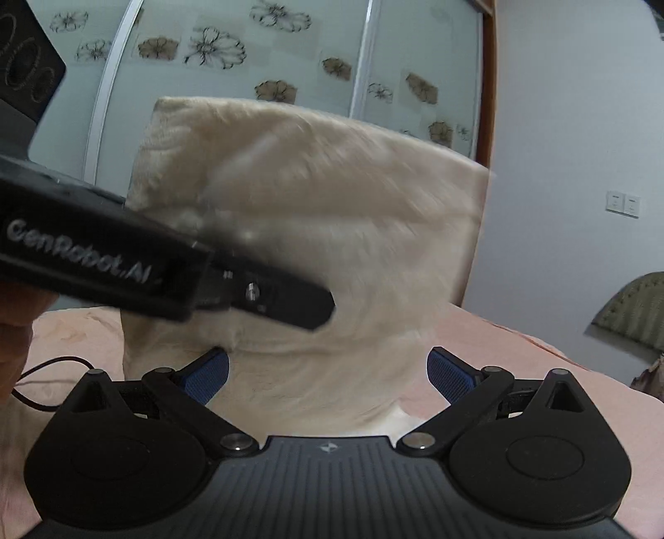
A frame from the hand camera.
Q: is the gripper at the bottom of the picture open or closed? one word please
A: open
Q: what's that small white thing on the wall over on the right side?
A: a light switch panel
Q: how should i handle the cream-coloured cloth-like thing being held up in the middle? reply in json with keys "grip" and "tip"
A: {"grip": "pinch it gently by an edge", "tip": "it's soft and floppy, so move slowly and keep it from folding over or snagging"}
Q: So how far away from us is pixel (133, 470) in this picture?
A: 4.1 centimetres
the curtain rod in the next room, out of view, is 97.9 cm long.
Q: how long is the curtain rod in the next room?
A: the curtain rod in the next room is 97.9 cm long.
